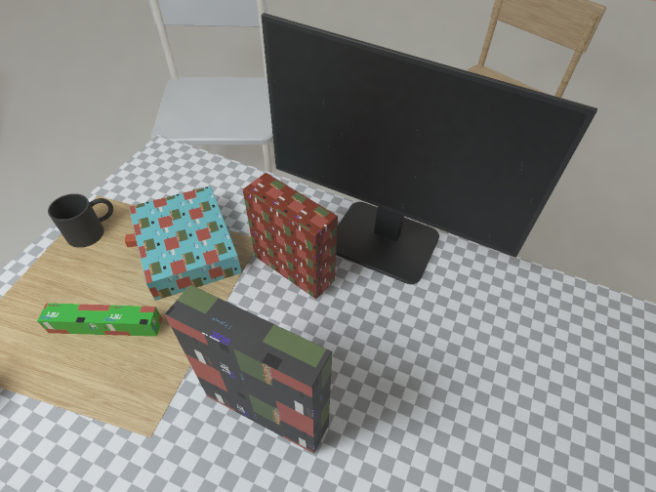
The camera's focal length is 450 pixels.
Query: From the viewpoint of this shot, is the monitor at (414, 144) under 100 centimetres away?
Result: Yep.
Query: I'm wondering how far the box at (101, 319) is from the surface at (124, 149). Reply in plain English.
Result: Straight-line distance, the surface at (124, 149) to the box at (101, 319): 173.5 centimetres.
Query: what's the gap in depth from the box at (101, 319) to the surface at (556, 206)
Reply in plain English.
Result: The surface at (556, 206) is more remote from the camera than the box at (101, 319) by 130.9 centimetres.
